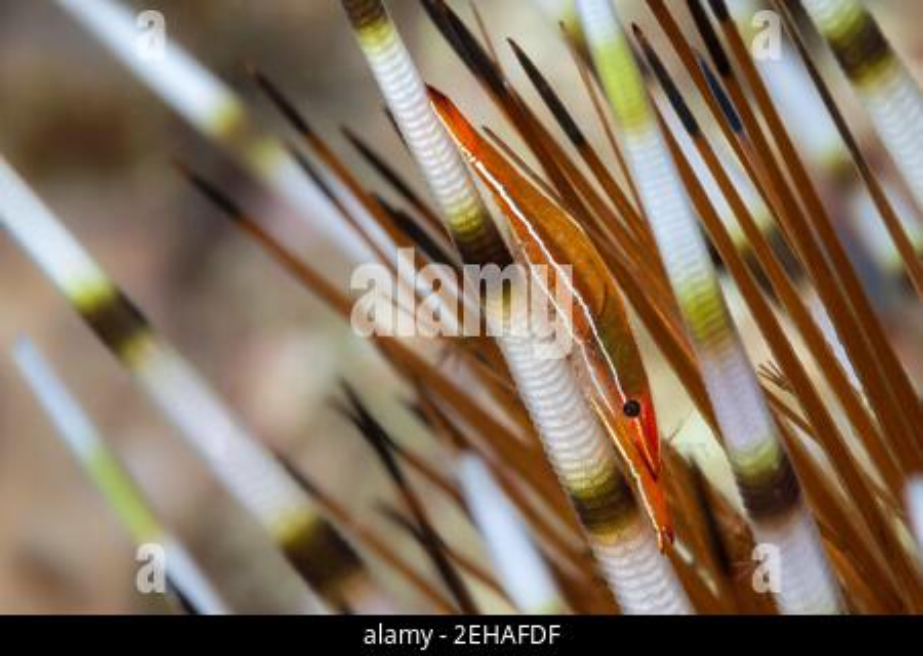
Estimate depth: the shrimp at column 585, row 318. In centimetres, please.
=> Approx. 6.5 centimetres
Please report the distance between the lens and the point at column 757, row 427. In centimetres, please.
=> Approx. 5.9 centimetres
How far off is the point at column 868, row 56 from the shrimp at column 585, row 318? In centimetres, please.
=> Approx. 1.4 centimetres
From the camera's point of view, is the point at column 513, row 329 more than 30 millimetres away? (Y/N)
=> Y
